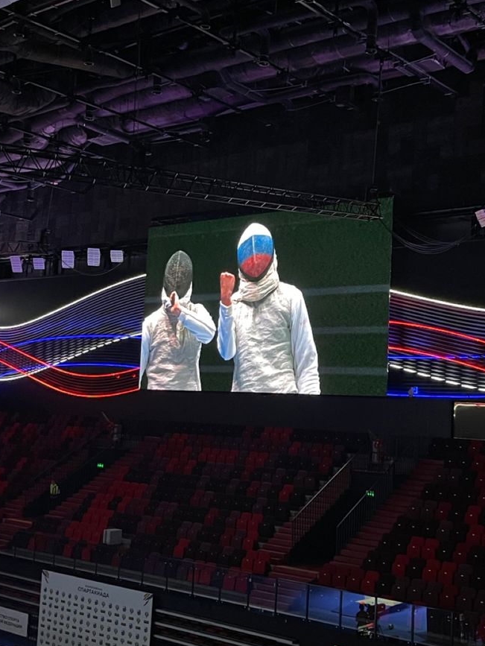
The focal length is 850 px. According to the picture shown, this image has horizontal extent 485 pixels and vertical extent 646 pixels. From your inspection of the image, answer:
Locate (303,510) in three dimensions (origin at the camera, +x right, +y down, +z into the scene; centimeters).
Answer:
(135, 412, 1874)

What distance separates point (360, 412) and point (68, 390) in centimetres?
1063

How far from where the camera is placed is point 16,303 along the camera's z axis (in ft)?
96.3

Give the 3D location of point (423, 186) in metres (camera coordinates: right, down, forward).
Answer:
(4.25, -3.20, 19.86)

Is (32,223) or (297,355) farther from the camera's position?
(32,223)

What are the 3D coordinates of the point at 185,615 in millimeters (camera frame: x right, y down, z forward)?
(-1108, 5647, 16501)

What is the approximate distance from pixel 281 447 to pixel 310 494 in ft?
6.67

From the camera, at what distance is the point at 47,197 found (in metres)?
28.6

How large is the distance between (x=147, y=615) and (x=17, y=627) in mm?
3850

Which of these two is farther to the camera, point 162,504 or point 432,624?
point 162,504

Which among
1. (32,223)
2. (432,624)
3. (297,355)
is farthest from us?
(32,223)

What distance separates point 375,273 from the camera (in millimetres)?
19879

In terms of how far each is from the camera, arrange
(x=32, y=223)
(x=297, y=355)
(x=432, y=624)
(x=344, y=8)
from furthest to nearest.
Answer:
1. (x=32, y=223)
2. (x=297, y=355)
3. (x=344, y=8)
4. (x=432, y=624)

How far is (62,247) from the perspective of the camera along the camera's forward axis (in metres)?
27.7

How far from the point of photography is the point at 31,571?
1915cm

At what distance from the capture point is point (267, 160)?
22.6 metres

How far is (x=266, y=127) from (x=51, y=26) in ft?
26.5

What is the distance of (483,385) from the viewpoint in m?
18.6

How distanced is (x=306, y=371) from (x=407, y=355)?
101 inches

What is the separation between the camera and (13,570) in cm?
1952

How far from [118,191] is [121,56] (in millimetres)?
8535

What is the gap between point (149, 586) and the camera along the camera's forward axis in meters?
17.2

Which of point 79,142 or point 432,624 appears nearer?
point 432,624
